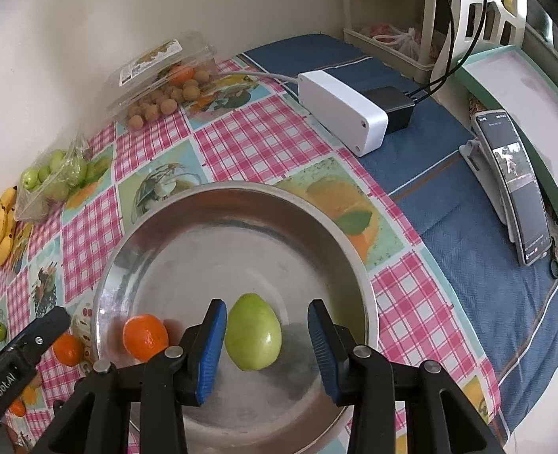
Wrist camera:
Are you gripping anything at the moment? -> No, the gripper's fingers are open and not holding anything.
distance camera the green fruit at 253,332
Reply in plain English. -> I'd say 14.3 cm.
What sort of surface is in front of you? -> A table covered with patterned cloth
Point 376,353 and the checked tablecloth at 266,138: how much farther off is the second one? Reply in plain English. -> The checked tablecloth at 266,138 sits 18.7 cm further back.
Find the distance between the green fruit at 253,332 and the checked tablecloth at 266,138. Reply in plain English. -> Estimated: 20.2 cm.
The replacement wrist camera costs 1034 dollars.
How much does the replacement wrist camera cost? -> 1034 dollars
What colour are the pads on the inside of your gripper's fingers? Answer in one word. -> Blue
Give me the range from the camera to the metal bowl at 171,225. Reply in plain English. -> The metal bowl at 171,225 sits about 20.8 cm away.
